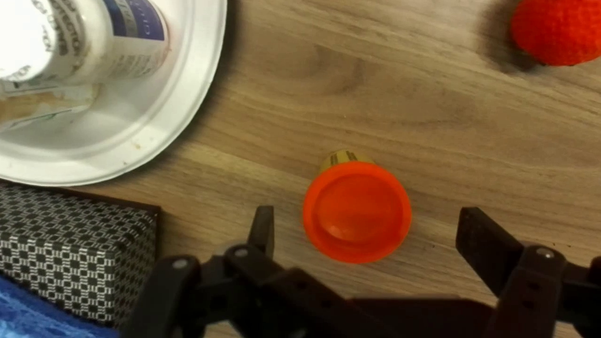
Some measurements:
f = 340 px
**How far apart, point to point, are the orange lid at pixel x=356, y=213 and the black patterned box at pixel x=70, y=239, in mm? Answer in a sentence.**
Going straight from the orange lid at pixel x=356, y=213 to the black patterned box at pixel x=70, y=239 covers 143 mm.

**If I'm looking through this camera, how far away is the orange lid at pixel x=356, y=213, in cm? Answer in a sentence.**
The camera sees the orange lid at pixel x=356, y=213 at a depth of 16.4 cm.

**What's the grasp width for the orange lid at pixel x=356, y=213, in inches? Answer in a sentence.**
A grasp on the orange lid at pixel x=356, y=213 requires a jaw opening of about 2.1 in.

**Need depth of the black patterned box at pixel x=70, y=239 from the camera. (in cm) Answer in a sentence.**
The black patterned box at pixel x=70, y=239 is at a depth of 17.3 cm.

